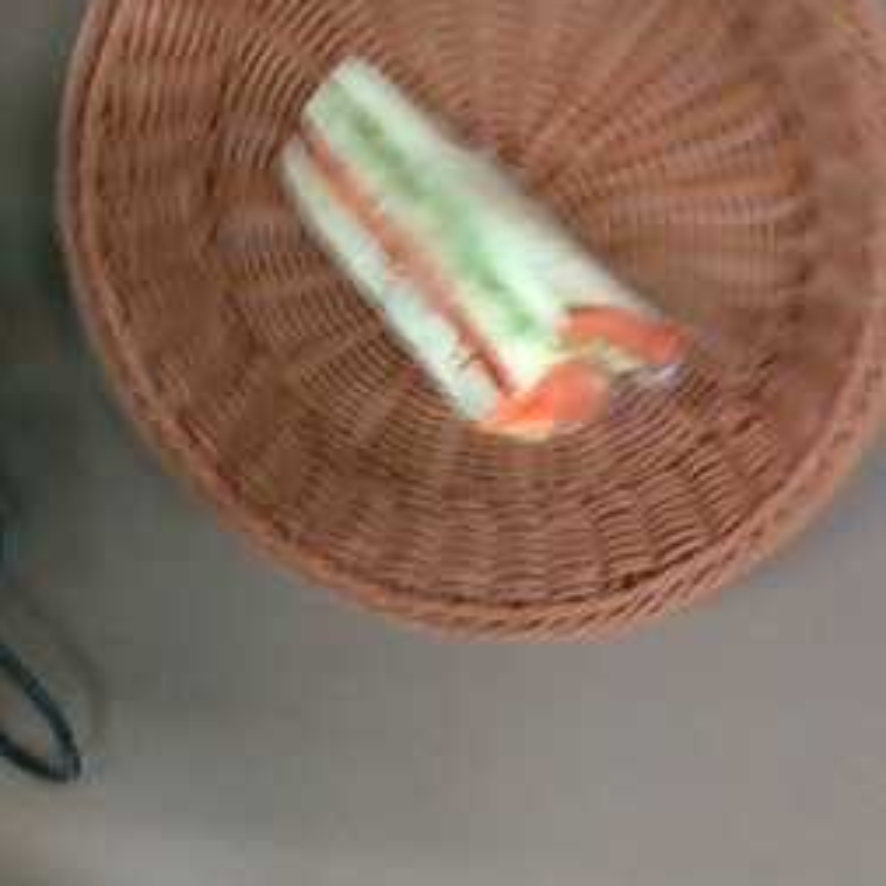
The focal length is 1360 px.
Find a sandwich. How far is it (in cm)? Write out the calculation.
Position in the image: (467, 292)
Endpoints: (400, 333), (523, 199)
Span in the image = √((523 − 400)² + (333 − 199)²) = 182 px
Actual span ≈ 5.7 cm
Depth = focal length × actual span / span in the image = 1360 × 5.7 / 182 = 42.6 cm
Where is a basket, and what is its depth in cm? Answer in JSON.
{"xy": [712, 61], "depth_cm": 46.7}
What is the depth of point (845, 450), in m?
0.484
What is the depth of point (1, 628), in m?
0.608
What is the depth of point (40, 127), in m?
0.506
